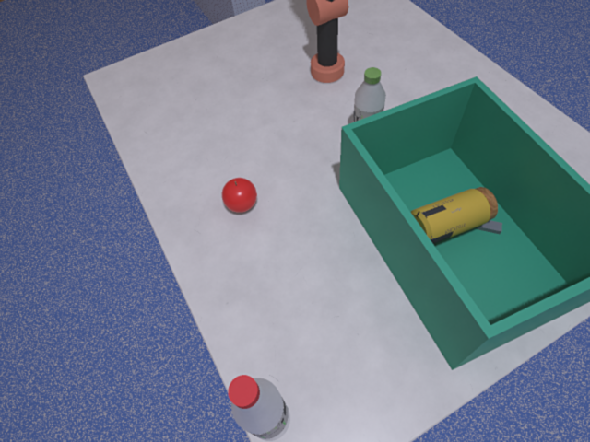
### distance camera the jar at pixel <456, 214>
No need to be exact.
684 mm

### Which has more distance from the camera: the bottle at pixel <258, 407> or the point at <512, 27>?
The point at <512, 27>

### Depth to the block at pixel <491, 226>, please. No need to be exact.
741 mm

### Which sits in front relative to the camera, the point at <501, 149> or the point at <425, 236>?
The point at <425, 236>

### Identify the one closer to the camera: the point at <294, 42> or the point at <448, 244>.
The point at <448, 244>

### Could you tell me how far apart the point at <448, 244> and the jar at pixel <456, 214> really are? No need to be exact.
77 mm

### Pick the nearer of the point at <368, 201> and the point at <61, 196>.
The point at <368, 201>

